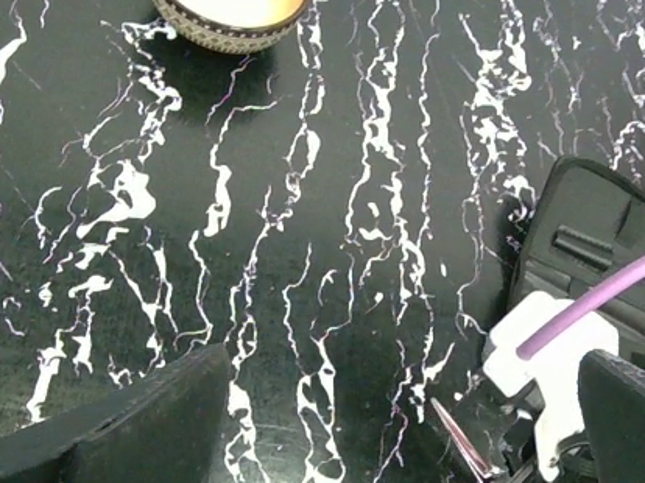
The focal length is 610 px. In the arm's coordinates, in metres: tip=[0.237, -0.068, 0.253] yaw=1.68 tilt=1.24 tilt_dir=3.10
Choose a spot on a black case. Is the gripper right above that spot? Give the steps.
Black case: at (597, 222)
Where the gripper would land: (236, 442)
Error right in the image ≈ 0.269 m
Error up in the image ≈ 0.187 m
Image right, in the arm's axes = (cos(yaw), sin(yaw)) = (cos(1.68), sin(1.68)) = (-0.109, 0.994)
Image up, in the arm's axes = (-sin(yaw), cos(yaw)) = (-0.994, -0.109)
Move = error right * image right + error up * image up = 0.269 * (-0.109, 0.994) + 0.187 * (-0.994, -0.109) = (-0.215, 0.247) m
New position = tip + move = (0.237, -0.068) + (-0.215, 0.247) = (0.022, 0.179) m
Length of the move = sqrt((-0.215)^2 + 0.247^2) = 0.327 m
Lined up (within 0.02 m)? 0.327 >= 0.02, so no
